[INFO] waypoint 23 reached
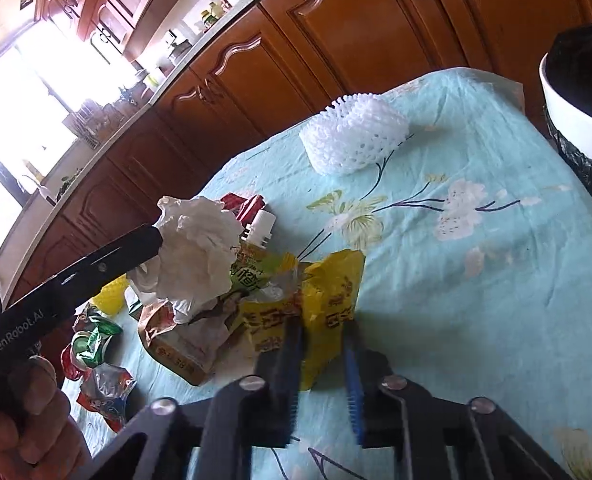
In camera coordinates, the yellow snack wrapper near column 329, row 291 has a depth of 11.4cm.
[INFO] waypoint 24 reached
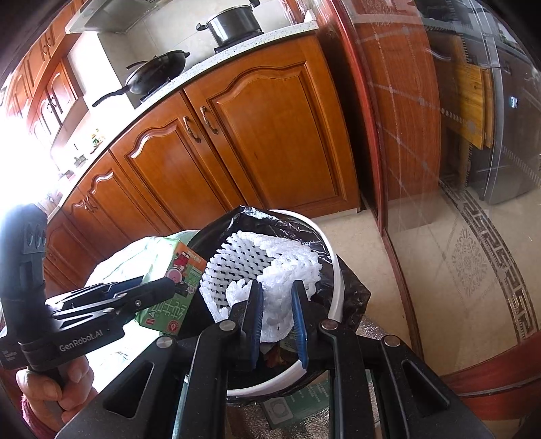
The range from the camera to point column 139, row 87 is 62.4cm.
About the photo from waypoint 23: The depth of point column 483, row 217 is 13.3cm.
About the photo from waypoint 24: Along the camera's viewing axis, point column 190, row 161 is 71.2cm out.
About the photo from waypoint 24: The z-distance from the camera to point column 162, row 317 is 15.3cm.
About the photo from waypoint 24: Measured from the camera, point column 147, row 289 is 13.4cm away.
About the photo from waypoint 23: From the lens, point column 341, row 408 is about 11.5cm away.
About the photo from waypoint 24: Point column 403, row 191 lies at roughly 42.0cm from the camera.
